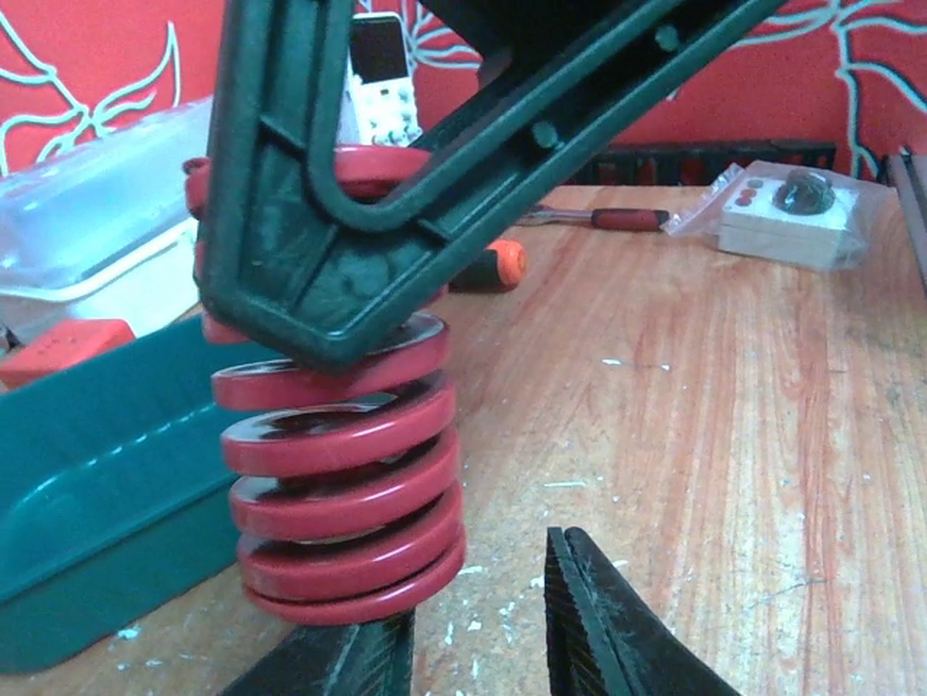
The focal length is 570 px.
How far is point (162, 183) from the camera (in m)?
0.48
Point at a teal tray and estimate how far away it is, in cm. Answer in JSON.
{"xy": [68, 482], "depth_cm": 34.5}
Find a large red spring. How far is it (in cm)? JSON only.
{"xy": [345, 493], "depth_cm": 6.2}
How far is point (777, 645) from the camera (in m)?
0.21
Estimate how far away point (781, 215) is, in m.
0.41
